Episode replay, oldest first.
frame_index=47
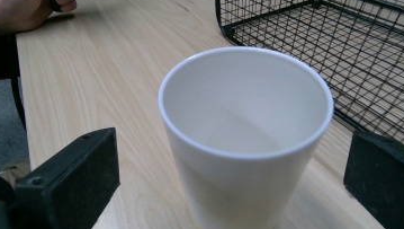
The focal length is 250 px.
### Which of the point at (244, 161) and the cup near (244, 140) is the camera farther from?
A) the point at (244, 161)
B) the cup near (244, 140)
B

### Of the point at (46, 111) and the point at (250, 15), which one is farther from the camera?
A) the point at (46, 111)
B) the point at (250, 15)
B

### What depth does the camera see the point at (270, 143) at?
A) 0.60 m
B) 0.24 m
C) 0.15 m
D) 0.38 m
C

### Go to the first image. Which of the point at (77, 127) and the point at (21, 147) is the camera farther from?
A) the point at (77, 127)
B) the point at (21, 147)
B

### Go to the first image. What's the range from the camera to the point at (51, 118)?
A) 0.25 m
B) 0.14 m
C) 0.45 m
A

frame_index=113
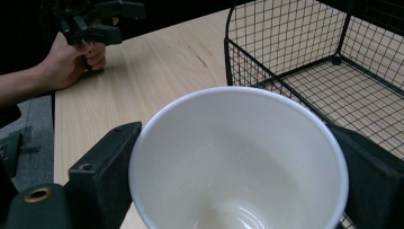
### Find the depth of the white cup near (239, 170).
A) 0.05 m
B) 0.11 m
B

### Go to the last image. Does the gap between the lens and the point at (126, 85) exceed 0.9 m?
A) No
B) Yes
A

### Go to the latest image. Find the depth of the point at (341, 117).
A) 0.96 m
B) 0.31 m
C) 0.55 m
B

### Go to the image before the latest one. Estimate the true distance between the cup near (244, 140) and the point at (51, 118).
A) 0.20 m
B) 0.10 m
A

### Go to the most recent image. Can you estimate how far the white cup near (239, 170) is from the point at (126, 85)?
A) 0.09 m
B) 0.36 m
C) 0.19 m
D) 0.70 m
B

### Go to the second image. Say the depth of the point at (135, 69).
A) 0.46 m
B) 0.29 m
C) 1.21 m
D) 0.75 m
A

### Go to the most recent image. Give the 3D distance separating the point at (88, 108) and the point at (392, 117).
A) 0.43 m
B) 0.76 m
A

